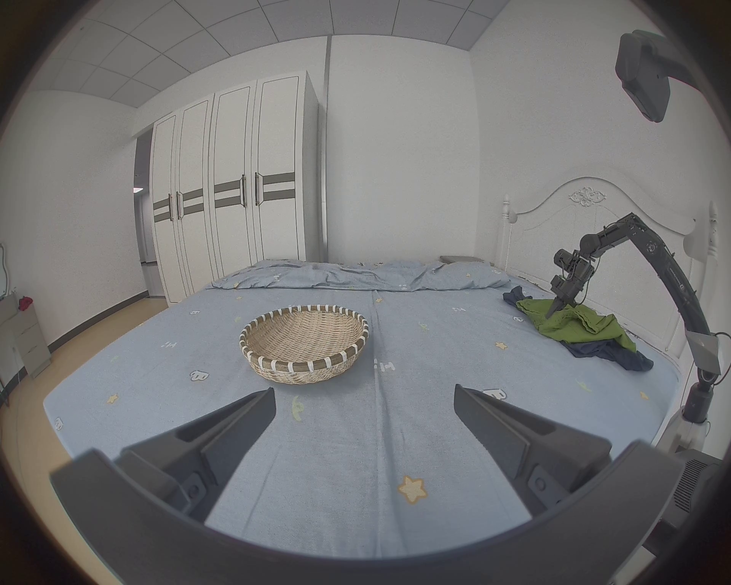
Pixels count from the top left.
Q1. Report the depth value at pixel <351, 230>.
A. 4.89 m
B. 1.83 m
C. 2.99 m
A1. B

Q2. Depth reading at pixel <377, 382>?
A. 0.67 m
B. 0.35 m
A2. B

Q3. Need to know if pixel <283, 406> is further from the camera than pixel <204, 280>.
A. No
B. Yes
A3. A

Q4. Can you tell how far pixel <365, 155> is from the camera?
A. 1.60 m
B. 5.34 m
C. 2.92 m
D. 0.87 m
A4. A

Q5. How far into the scene is pixel <217, 366>, counting from the camera?
A. 0.37 m
B. 0.25 m
A5. A

